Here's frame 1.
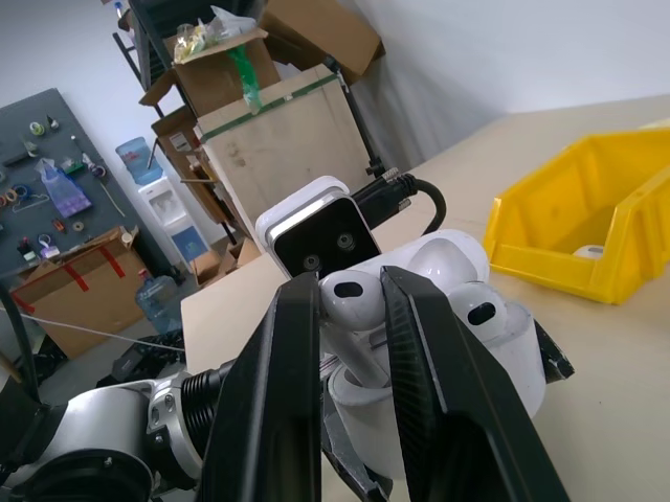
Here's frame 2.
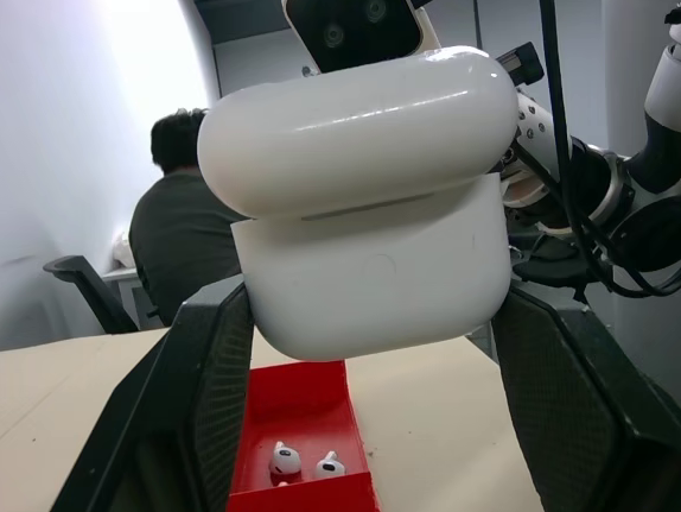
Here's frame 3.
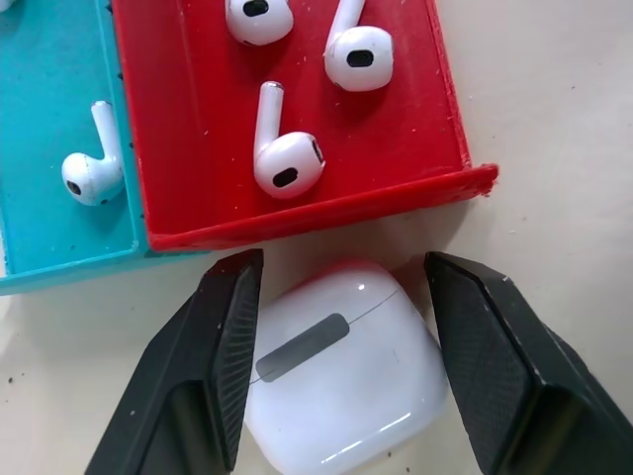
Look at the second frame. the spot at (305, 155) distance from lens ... 73mm
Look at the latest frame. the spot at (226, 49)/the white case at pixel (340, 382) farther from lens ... the spot at (226, 49)
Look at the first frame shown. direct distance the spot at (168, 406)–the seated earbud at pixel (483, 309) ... 211mm
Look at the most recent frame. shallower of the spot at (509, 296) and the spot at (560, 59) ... the spot at (509, 296)
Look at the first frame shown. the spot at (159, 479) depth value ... 241mm
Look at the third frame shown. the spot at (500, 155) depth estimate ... 98mm
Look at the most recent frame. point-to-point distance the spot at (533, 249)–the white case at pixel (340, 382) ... 58mm
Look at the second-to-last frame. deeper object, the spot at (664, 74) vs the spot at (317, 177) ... the spot at (664, 74)
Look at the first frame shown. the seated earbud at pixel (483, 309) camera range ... 109mm
